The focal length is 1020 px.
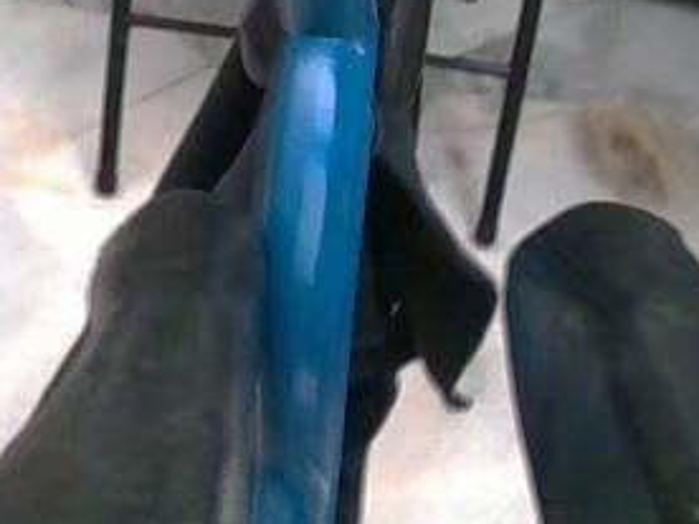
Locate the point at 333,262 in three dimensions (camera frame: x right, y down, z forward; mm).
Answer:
(-2, 0, 113)

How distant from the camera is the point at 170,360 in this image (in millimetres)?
76

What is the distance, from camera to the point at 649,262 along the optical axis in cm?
8.9

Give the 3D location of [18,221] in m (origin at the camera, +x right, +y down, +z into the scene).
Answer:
(-0.336, -0.041, 1.012)

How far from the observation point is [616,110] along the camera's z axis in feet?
4.069

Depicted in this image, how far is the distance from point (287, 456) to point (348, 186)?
31mm

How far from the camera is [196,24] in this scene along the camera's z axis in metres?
0.995

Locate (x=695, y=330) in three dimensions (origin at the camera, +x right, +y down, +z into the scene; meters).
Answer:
(0.026, 0.005, 0.078)

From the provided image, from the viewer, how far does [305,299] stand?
11.0cm

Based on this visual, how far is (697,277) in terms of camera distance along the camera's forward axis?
8.8 centimetres

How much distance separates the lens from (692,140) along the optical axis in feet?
4.038

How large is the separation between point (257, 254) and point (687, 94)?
1.268m

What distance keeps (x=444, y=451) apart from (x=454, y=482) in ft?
0.098

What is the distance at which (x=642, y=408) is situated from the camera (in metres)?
0.073

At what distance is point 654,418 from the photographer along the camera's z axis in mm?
71
